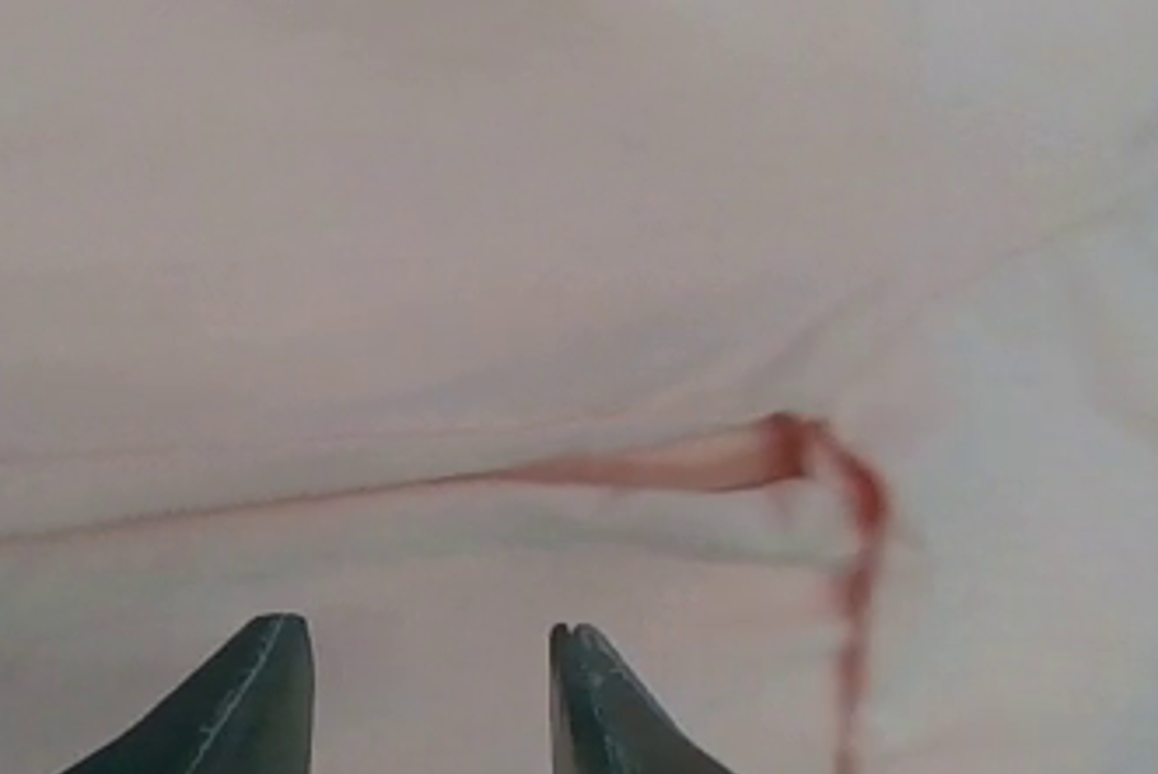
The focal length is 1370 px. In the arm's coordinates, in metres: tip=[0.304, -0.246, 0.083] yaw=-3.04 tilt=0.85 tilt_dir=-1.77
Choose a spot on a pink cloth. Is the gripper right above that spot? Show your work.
Pink cloth: pixel (15, 194)
Where the gripper would land: (294, 561)
Gap right in the image ≈ -0.042 m
Gap up in the image ≈ 0.056 m
Image right, in the arm's axes = (cos(yaw), sin(yaw)) = (cos(-3.04), sin(-3.04)) = (-0.995, -0.101)
Image up, in the arm's axes = (-sin(yaw), cos(yaw)) = (0.101, -0.995)
Move = gap right * image right + gap up * image up = -0.042 * (-0.995, -0.101) + 0.056 * (0.101, -0.995) = (0.047, -0.051) m
Goal = tip + move = (0.304, -0.246) + (0.047, -0.051) = (0.351, -0.297) m
Distance to move = sqrt(0.047^2 + (-0.051)^2) = 0.069 m
Lined up (within 0.02 m)? 0.069 >= 0.02, so no
